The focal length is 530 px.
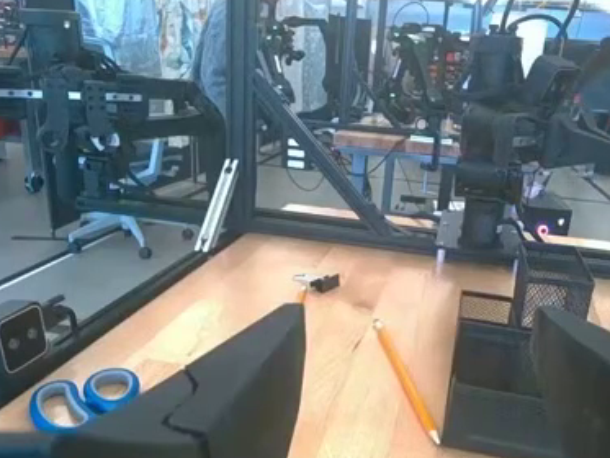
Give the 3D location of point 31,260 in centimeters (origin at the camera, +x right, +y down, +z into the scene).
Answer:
(-149.0, 18.0, 307.8)

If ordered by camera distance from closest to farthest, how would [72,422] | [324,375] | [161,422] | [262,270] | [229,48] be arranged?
[161,422] < [72,422] < [324,375] < [262,270] < [229,48]

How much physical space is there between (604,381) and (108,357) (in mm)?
472

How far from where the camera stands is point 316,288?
64.1 cm

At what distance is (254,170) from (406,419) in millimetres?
519

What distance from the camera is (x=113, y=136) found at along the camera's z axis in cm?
86.5

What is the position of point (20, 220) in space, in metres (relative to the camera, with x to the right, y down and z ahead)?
(-1.884, -0.055, 3.755)

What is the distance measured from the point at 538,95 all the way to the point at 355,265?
0.316 metres

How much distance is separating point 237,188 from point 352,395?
0.472 metres

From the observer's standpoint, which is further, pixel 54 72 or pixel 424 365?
pixel 54 72

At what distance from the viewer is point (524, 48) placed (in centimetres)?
62.2

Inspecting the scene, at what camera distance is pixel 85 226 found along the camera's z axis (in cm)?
352.7

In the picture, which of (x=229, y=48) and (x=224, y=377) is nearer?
(x=224, y=377)

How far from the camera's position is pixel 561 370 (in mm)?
89

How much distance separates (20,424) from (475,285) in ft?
1.689

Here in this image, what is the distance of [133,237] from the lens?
11.608 feet

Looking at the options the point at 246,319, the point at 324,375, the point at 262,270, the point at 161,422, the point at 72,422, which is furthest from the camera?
the point at 262,270

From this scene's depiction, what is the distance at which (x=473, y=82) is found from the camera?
63.5 cm

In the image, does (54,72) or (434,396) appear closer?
(434,396)

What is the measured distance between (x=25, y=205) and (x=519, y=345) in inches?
167.68

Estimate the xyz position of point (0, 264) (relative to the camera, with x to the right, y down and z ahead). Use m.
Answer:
(-1.617, 0.193, 3.011)

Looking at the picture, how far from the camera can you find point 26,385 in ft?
1.449

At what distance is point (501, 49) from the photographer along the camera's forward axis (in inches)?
23.92
